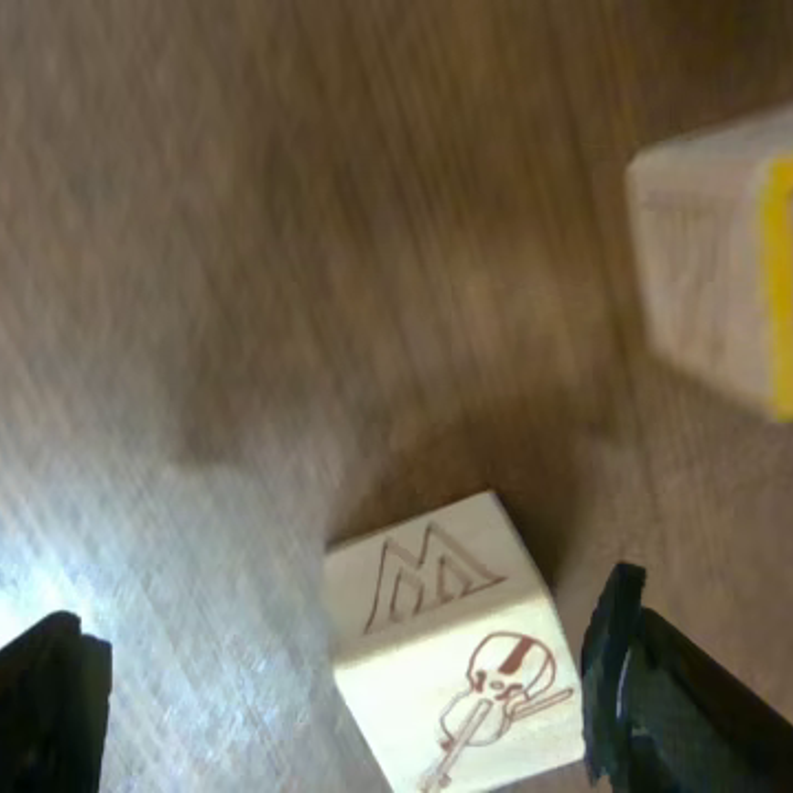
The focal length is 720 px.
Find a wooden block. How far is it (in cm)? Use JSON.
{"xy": [454, 668], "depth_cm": 10.1}
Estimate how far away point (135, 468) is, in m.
0.117
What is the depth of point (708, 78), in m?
0.100
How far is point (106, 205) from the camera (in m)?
0.104
